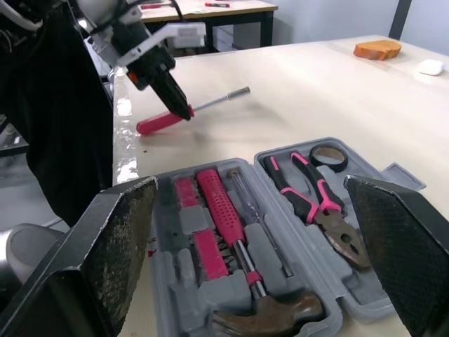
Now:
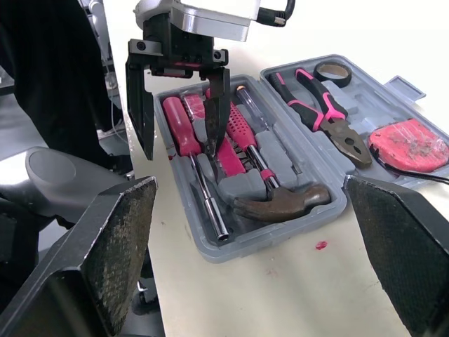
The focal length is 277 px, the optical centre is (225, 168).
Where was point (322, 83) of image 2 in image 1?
[317, 169]
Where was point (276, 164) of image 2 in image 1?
[264, 265]
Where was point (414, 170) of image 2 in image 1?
hidden
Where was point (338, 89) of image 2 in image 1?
[334, 175]
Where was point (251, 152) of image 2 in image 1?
[238, 248]
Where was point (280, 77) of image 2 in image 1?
[275, 162]
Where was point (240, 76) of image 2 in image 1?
[233, 159]
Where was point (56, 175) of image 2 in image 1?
[38, 257]
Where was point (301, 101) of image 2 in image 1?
[294, 189]
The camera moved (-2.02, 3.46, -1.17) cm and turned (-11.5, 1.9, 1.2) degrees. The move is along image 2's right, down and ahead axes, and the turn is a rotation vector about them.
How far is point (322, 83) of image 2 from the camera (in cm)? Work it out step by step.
Match in image 1: (317, 169)
Lens distortion: small
With the camera's turn undone = (317, 169) rotated by (11.5, -1.9, -1.2) degrees = (308, 111)
Parallax in y = 111 - 83 = 28 px
Pixels from centre = 111 - 168 = -57 px
Depth = (focal length · move down - pixels from centre · move ahead) / parallax = (277 · 3.46 - (-57) · (-1.17)) / 28 = (958.42 - 66.69) / 28 = 891.73 / 28 = 31.8 cm
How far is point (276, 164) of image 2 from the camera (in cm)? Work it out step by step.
Match in image 1: (264, 265)
Lens distortion: small
With the camera's turn undone = (264, 265) rotated by (11.5, -1.9, -1.2) degrees = (254, 205)
Parallax in y = 205 - 164 = 41 px
Pixels from centre = 205 - 168 = 37 px
Depth = (focal length · move down - pixels from centre · move ahead) / parallax = (277 · 3.46 - 37 · (-1.17)) / 41 = (958.42 - (-43.29)) / 41 = 1001.71 / 41 = 24.4 cm
